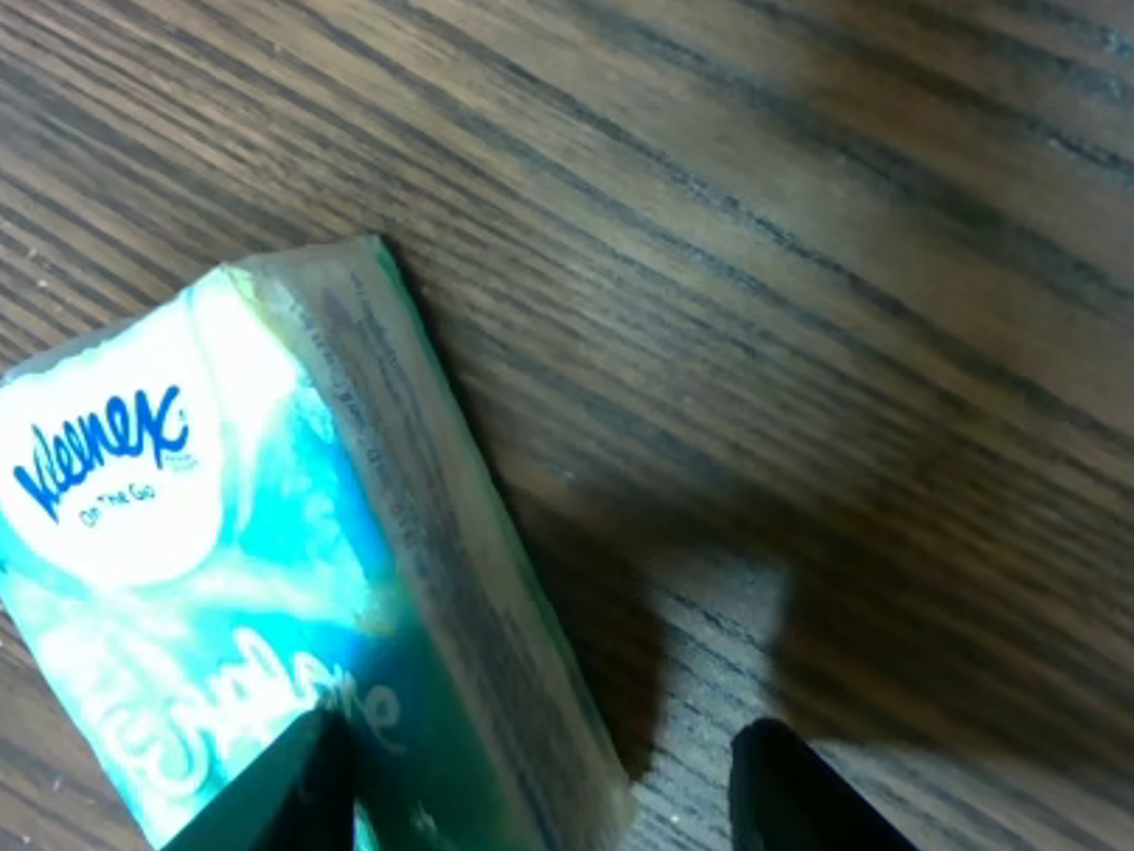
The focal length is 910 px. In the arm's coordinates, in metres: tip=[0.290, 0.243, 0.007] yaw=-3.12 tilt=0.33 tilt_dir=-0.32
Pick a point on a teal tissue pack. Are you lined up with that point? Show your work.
Teal tissue pack: at (228, 520)
Going straight down, the gripper lands at: (565, 763)
Offset right in the picture ~ -0.031 m
Offset up in the picture ~ 0.027 m
Picture right, in the arm's axes = (cos(yaw), sin(yaw)) = (cos(-3.12), sin(-3.12)) = (-1.000, -0.022)
Picture up, in the arm's axes = (-sin(yaw), cos(yaw)) = (0.022, -1.000)
Move = offset right * picture right + offset up * picture up = -0.031 * (-1.000, -0.022) + 0.027 * (0.022, -1.000) = (0.032, -0.026) m
New position = tip + move = (0.290, 0.243) + (0.032, -0.026) = (0.322, 0.217) m
Distance to move = sqrt(0.032**2 + (-0.026)**2) = 0.041 m
Lined up (within 0.02 m)? 0.041 >= 0.02, so no
